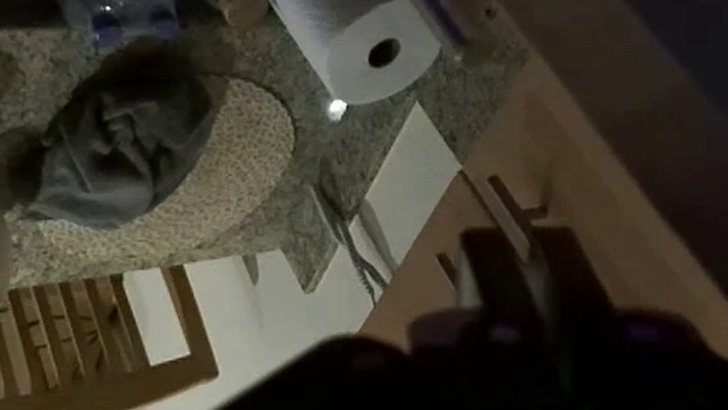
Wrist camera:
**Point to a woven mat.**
(x=253, y=144)

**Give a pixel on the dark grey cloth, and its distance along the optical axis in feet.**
(x=116, y=154), 3.8 feet

